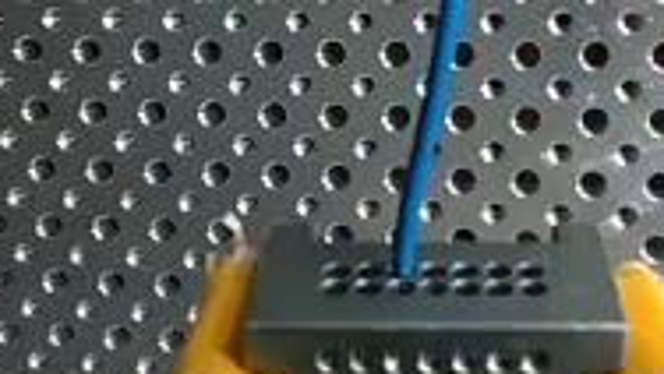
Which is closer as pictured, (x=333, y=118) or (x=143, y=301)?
(x=333, y=118)

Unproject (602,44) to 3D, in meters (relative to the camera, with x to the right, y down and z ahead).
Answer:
(0.081, -0.043, 0.310)

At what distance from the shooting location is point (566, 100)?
0.31 metres

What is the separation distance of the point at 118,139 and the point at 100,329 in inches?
2.75

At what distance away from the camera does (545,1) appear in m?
0.31

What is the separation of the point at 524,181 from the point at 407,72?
0.05 meters

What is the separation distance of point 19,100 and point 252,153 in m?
0.08

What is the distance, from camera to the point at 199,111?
34.4cm

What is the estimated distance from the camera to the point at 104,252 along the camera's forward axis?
1.205 ft

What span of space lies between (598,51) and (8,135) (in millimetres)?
196

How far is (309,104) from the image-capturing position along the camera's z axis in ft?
1.09

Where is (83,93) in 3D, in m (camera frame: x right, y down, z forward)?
(-0.080, -0.030, 0.351)

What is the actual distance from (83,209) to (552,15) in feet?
0.55

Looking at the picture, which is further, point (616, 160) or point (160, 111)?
point (160, 111)

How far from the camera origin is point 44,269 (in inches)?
14.78

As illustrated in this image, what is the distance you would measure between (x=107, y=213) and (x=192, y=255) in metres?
0.03

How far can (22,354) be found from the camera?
38.8 cm

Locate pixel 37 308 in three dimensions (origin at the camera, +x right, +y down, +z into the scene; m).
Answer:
(-0.102, 0.042, 0.383)

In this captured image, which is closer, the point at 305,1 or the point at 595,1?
the point at 595,1

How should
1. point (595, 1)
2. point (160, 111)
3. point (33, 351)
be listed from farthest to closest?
1. point (33, 351)
2. point (160, 111)
3. point (595, 1)

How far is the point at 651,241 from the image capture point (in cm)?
32.6

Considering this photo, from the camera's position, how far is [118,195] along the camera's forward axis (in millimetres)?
359

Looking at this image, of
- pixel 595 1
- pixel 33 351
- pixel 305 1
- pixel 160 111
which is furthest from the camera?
pixel 33 351
